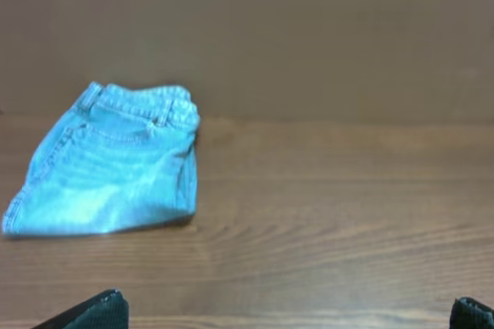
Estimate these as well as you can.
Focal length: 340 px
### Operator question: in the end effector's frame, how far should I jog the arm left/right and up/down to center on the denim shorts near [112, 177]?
24.5 centimetres to the left, then 11.7 centimetres down

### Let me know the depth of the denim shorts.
46.4 centimetres

